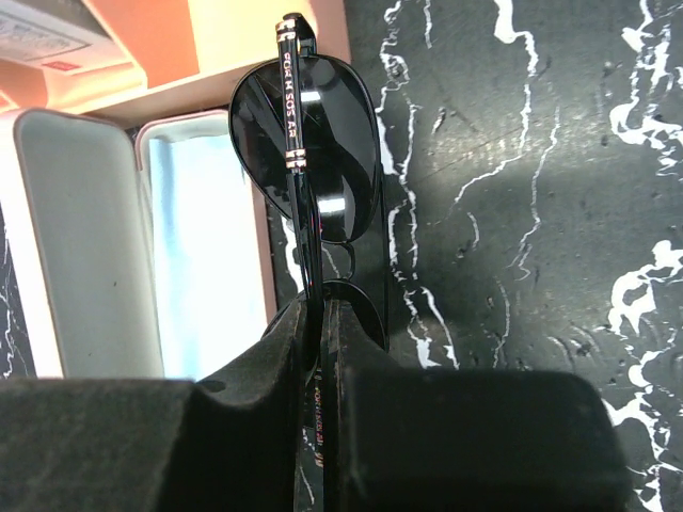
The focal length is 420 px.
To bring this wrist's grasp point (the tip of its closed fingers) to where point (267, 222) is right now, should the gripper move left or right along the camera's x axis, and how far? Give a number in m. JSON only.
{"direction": "left", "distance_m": 0.032}

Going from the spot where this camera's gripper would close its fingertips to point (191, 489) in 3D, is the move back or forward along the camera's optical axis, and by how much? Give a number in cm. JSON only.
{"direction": "back", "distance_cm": 11.3}

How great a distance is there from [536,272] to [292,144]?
0.404 ft

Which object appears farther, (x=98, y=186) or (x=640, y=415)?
(x=98, y=186)

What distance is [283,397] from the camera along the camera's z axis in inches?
2.74

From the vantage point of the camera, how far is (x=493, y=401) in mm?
33

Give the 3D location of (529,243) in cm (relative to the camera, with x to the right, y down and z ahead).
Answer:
(8.2, -0.7, 18.3)

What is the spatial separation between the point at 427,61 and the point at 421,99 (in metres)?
0.016

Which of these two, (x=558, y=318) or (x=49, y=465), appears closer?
(x=49, y=465)

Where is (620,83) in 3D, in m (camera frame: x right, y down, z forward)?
(0.109, -0.069, 0.163)

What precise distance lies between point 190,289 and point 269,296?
0.159 ft

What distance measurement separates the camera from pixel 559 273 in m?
0.181

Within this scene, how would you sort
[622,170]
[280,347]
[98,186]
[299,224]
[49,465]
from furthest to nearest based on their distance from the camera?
1. [98,186]
2. [622,170]
3. [299,224]
4. [280,347]
5. [49,465]

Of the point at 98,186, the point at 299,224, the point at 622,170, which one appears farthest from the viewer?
the point at 98,186

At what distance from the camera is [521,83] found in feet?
0.570

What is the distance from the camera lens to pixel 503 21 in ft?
0.565

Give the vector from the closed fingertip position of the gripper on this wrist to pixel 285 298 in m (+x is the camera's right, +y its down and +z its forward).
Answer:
(-0.023, 0.004, 0.078)

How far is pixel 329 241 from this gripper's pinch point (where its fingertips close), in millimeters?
24

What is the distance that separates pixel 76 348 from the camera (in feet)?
0.621

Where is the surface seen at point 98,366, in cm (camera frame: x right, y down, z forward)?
(-11.9, 5.2, 20.4)

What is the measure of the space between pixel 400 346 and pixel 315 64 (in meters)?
0.136

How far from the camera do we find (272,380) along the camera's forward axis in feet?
0.251

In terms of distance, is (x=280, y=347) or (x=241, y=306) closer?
(x=280, y=347)

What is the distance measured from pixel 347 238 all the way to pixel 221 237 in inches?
4.03

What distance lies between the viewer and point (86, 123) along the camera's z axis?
7.69 inches

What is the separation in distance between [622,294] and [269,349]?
0.513 ft

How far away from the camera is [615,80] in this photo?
0.535ft
